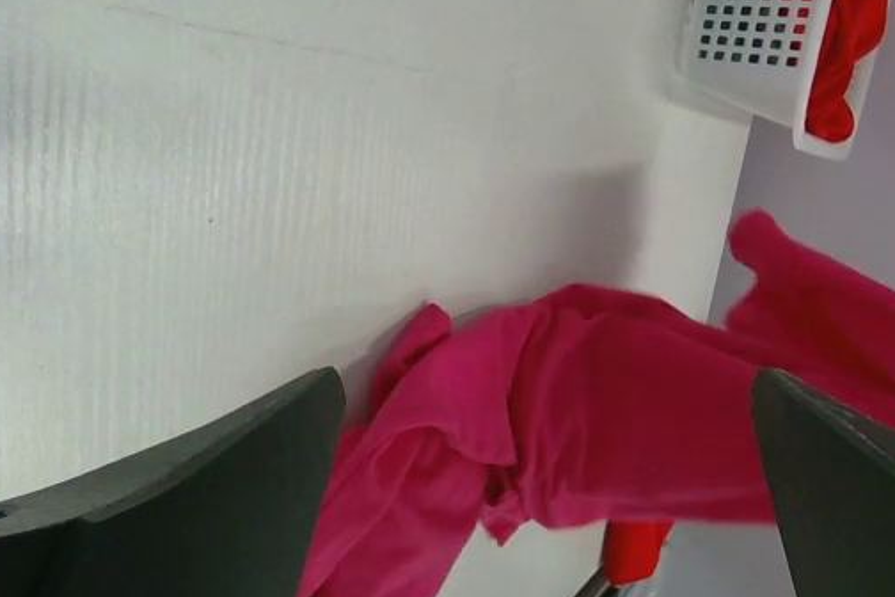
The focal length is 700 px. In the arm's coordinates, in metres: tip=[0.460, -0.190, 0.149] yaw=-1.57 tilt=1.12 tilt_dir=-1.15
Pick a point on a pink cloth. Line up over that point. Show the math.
Pink cloth: at (579, 405)
Where the gripper would land: (159, 262)
Gap right in the image ≈ 0.164 m
Gap up in the image ≈ -0.143 m
Image right, in the arm's axes = (cos(yaw), sin(yaw)) = (cos(-1.57), sin(-1.57)) = (0.001, -1.000)
Image up, in the arm's axes = (-sin(yaw), cos(yaw)) = (1.000, 0.001)
Move = gap right * image right + gap up * image up = 0.164 * (0.001, -1.000) + (-0.143) * (1.000, 0.001) = (-0.143, -0.164) m
Goal = tip + move = (0.460, -0.190) + (-0.143, -0.164) = (0.317, -0.354) m
Length of the move = sqrt((-0.143)^2 + (-0.164)^2) = 0.218 m
Lined up before moving (within 0.02 m)? 0.218 >= 0.02, so no
